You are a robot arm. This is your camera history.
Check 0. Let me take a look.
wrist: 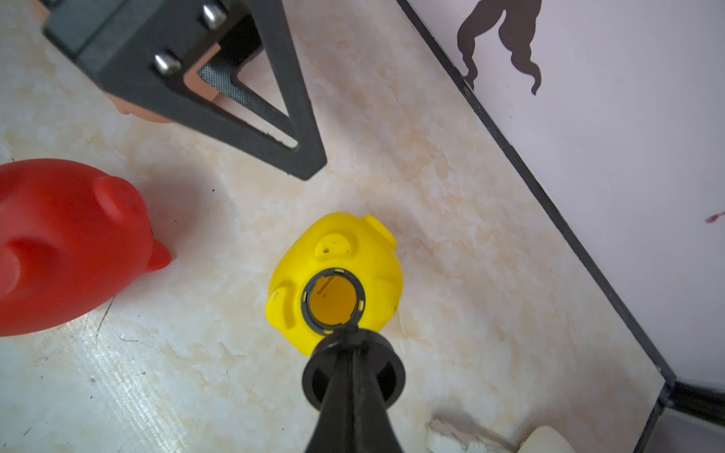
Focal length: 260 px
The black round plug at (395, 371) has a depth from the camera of 4 in.
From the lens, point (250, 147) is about 4 in away.
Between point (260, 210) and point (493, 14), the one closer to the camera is point (260, 210).
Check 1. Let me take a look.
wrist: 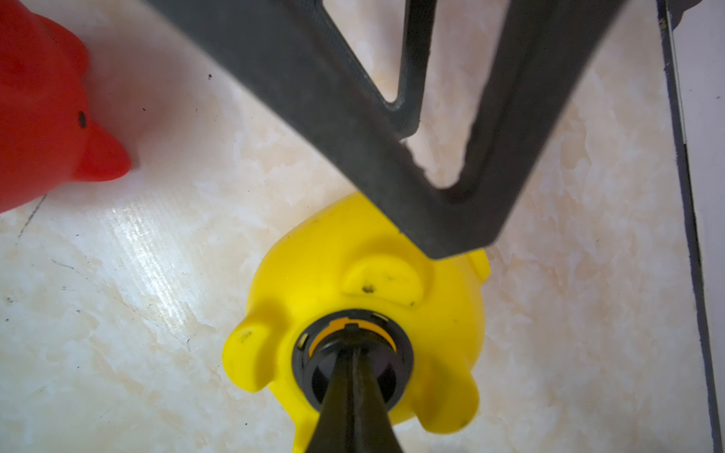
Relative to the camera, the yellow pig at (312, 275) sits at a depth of 4 in.
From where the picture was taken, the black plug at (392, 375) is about 4 in away.
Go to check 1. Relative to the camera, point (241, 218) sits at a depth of 7 in.
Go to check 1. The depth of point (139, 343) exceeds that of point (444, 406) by 3 in.
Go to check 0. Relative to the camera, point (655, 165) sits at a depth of 12 in.
